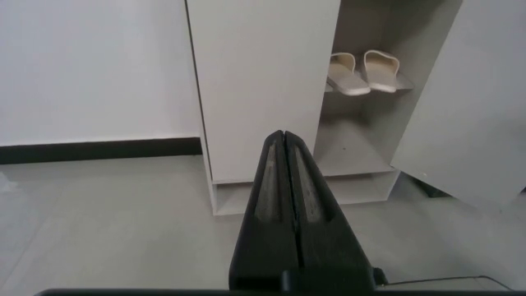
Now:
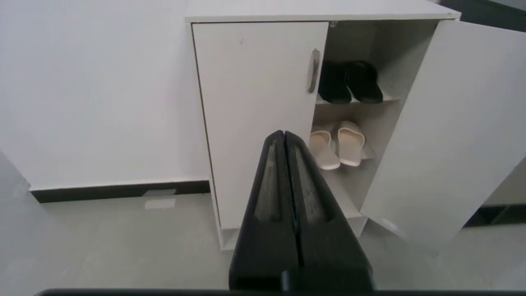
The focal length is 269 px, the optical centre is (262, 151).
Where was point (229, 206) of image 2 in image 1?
[224, 150]
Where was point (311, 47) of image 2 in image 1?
out of view
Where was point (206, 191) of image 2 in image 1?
[198, 153]
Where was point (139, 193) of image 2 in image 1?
[117, 153]
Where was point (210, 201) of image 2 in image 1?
[204, 163]
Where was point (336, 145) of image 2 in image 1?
[362, 74]
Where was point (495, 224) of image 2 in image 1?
out of view
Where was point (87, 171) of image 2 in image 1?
[52, 121]
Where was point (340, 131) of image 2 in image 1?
[366, 57]
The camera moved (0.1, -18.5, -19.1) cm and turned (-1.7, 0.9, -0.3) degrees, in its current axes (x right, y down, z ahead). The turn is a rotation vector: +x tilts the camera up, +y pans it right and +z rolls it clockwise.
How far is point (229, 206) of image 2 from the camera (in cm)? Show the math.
In image 1: (224, 150)
Lens distortion: small
Without the rotation = (224, 150) rotated by (1.7, -0.9, 0.3) degrees = (220, 142)
Shift in y = 142 - 206 = -64 px
Pixels from centre = 142 - 151 = -9 px
Depth = (focal length · move down - pixels from centre · move ahead) / shift = (269 · (-18.5) - (-9) · (-19.1)) / (-64) = (-4976.5 - 171.9) / (-64) = -5148.4 / (-64) = 80.4 cm
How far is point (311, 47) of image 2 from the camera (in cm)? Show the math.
In image 1: out of view, so can't triangulate
Depth ≈ 51.4 cm
